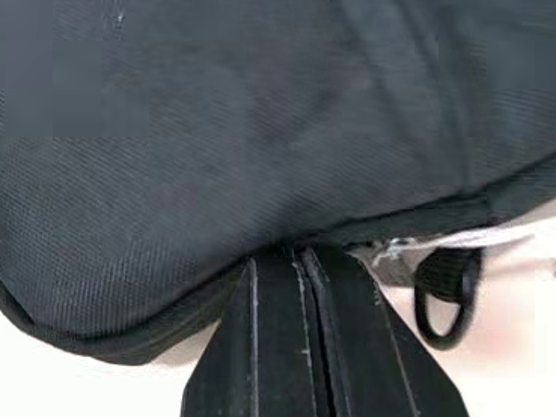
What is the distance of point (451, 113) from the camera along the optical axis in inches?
3.77

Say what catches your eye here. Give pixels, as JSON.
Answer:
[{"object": "small black ring", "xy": [443, 297]}]

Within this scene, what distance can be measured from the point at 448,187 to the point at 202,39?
50mm

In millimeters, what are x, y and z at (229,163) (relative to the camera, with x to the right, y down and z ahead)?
(-8, -7, 98)

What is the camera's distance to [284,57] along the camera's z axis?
0.332 ft

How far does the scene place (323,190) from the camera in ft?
0.306

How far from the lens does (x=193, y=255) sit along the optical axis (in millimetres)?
94

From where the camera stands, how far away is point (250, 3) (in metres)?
0.106

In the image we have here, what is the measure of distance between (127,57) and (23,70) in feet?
0.074

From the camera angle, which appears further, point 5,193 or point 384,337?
point 5,193

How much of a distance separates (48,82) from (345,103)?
0.194 ft

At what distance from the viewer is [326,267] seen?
8.2 cm

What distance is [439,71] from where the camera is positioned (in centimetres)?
9.7

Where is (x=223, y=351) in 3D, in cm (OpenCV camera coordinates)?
(-0.6, 1.6, 6.9)

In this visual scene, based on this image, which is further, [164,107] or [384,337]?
[164,107]

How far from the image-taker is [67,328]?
0.331 ft

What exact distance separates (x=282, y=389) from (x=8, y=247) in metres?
0.068
